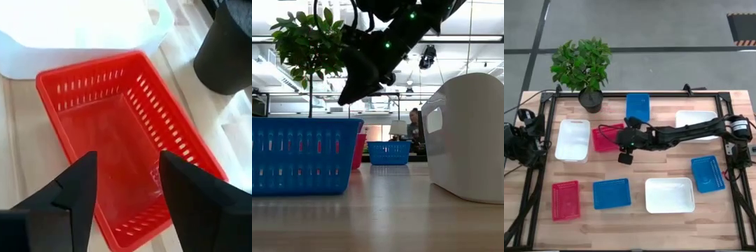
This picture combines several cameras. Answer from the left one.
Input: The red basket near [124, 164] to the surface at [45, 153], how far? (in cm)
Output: They're about 8.1 cm apart.
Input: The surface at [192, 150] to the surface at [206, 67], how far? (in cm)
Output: They're about 15.4 cm apart.
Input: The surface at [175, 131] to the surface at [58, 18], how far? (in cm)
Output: They're about 22.1 cm apart.
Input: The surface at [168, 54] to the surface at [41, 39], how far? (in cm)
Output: They're about 18.0 cm apart.
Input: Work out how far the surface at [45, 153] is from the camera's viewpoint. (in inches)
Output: Approximately 8.7 in.
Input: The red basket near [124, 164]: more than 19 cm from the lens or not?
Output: yes
